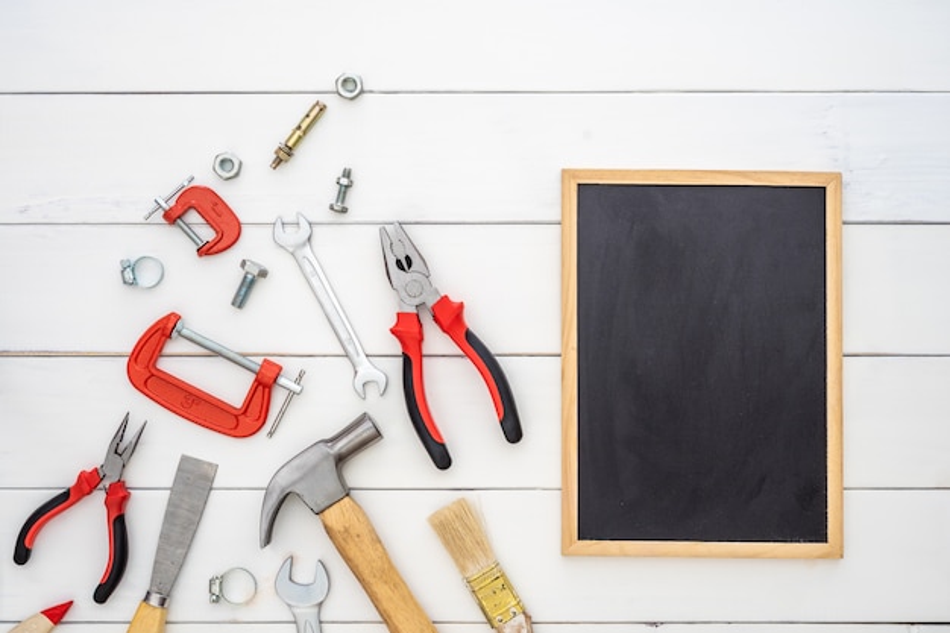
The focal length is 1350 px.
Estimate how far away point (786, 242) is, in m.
1.01
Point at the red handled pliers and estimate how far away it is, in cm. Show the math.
Position in the image: (449, 324)
Endpoints: (389, 226), (513, 442)
Size in the image = √((513 − 389)² + (442 − 226)²) = 249 px
True size ≈ 18.1 cm
Depth = focal length × true size / size in the image = 1350 × 18.1 / 249 = 98.1 cm
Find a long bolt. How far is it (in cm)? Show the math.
Position in the image: (231, 355)
Endpoints: (175, 327), (302, 390)
Size in the image = √((302 − 175)² + (390 − 327)²) = 142 px
True size ≈ 10.6 cm
Depth = focal length × true size / size in the image = 1350 × 10.6 / 142 = 100.8 cm
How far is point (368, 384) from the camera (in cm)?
101.8
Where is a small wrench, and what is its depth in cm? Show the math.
Position in the image: (328, 302)
Endpoints: (279, 217), (380, 393)
Size in the image = √((380 − 279)² + (393 − 217)²) = 203 px
True size ≈ 15.1 cm
Depth = focal length × true size / size in the image = 1350 × 15.1 / 203 = 100.4 cm
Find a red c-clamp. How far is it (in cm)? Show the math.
Position in the image: (196, 396)
Endpoints: (132, 352), (269, 410)
Size in the image = √((269 − 132)² + (410 − 352)²) = 149 px
True size ≈ 11.1 cm
Depth = focal length × true size / size in the image = 1350 × 11.1 / 149 = 100.6 cm
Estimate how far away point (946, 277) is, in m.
1.02
